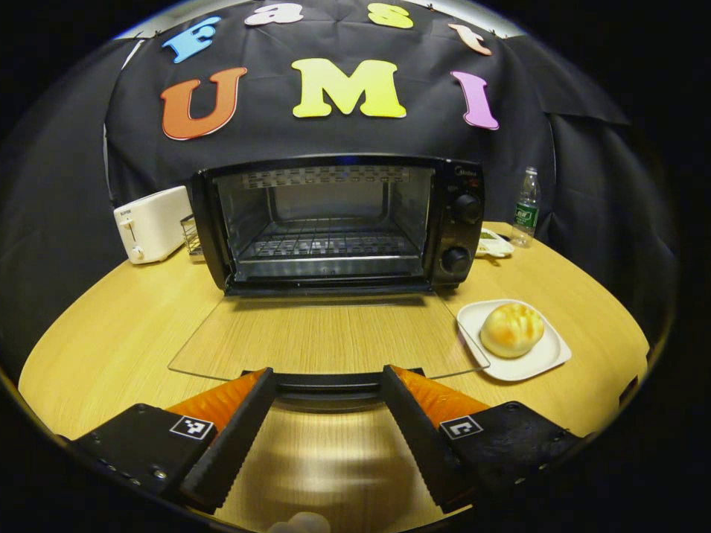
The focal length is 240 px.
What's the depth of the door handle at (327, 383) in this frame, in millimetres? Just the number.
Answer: 139
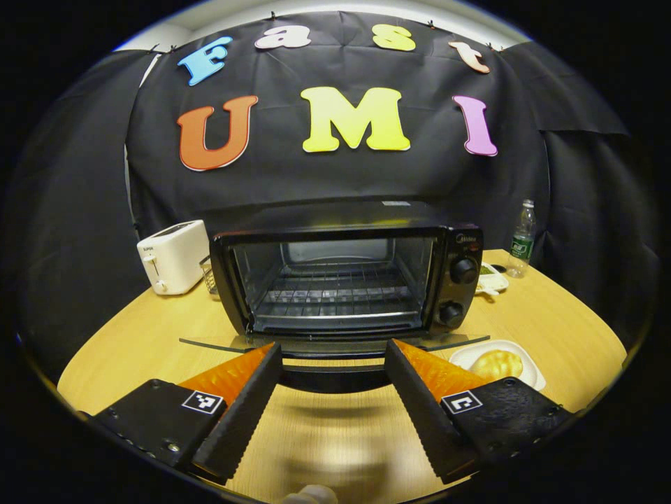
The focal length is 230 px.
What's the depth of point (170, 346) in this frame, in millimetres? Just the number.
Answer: 256
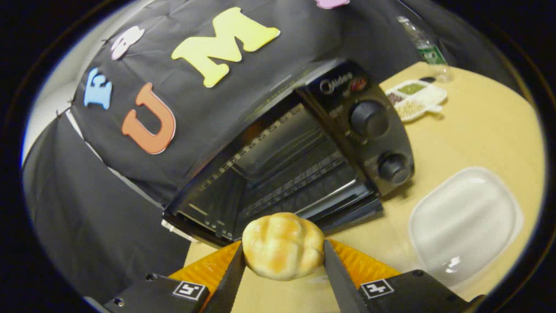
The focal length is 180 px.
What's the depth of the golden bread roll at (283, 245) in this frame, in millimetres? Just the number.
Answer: 113
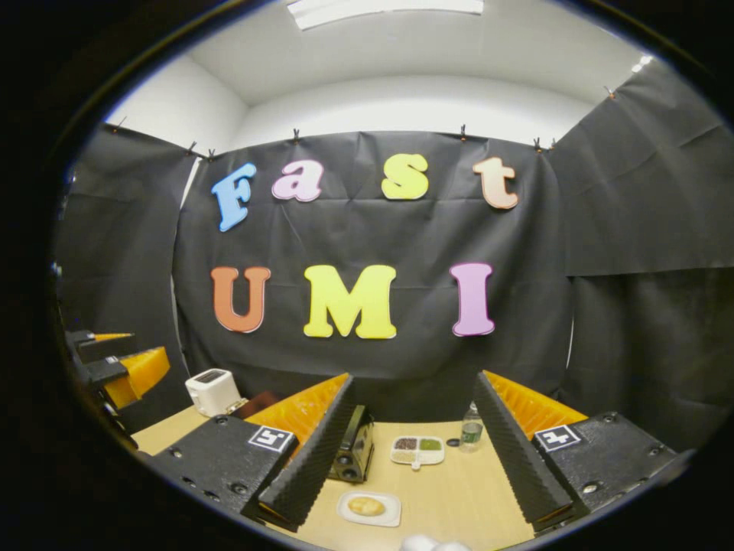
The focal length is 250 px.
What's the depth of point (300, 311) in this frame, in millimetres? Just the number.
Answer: 953
